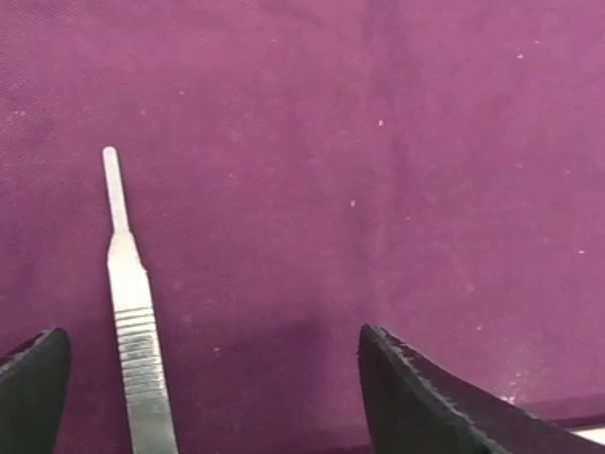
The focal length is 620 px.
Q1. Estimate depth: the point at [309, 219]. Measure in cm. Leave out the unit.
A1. 17.1

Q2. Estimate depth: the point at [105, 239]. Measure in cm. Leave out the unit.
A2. 15.5

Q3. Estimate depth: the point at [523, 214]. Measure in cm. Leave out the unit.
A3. 18.9

